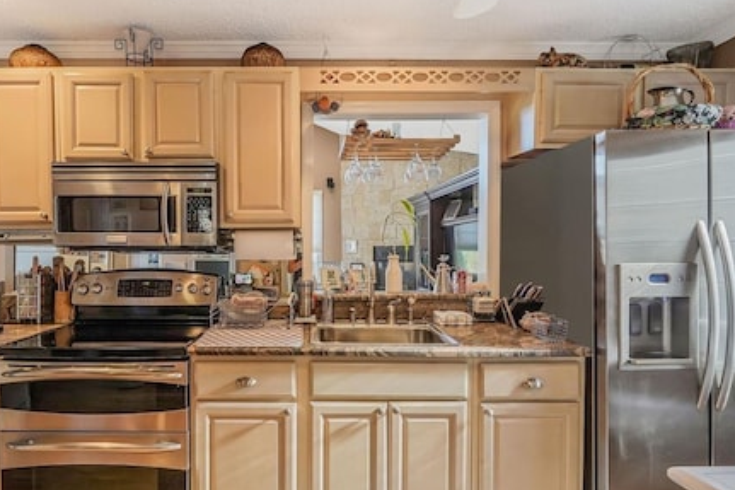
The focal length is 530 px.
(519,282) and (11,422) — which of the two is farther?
(519,282)

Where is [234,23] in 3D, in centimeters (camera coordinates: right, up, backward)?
(-68, 112, -264)

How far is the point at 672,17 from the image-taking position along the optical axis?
9.20 ft

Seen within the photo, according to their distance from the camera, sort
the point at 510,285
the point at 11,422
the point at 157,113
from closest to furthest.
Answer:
1. the point at 11,422
2. the point at 157,113
3. the point at 510,285

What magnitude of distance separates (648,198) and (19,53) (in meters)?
3.00

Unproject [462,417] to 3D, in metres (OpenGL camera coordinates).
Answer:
(0.38, -0.71, -2.24)

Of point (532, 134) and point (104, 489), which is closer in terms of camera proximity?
point (104, 489)

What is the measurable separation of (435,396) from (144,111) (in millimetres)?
1916

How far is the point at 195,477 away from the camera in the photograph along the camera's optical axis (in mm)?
2140

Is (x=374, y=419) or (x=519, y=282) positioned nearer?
(x=374, y=419)

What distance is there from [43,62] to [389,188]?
8.14 ft

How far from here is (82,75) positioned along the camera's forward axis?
8.29 feet

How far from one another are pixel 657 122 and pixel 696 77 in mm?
476

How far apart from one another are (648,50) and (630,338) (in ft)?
5.75

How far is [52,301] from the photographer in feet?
8.81

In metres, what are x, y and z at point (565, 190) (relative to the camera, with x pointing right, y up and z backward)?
(0.87, 0.24, -2.47)

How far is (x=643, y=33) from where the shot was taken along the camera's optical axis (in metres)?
2.97

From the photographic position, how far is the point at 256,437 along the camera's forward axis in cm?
217

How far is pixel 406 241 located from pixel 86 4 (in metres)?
2.31

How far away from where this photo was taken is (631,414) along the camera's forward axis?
2221 millimetres

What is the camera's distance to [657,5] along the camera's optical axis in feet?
8.74

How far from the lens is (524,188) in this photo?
2.88 meters

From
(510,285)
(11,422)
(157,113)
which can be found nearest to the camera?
(11,422)
